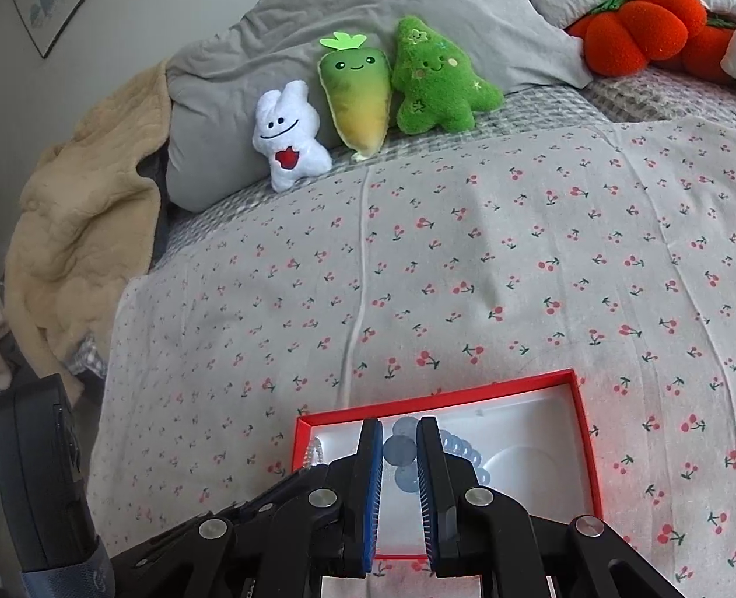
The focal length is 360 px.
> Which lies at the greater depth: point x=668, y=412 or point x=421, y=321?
Point x=421, y=321.
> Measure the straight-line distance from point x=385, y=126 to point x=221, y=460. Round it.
Approximately 51 centimetres.
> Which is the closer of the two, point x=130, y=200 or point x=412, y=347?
Point x=412, y=347.
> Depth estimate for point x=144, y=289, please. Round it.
Approximately 59 centimetres.
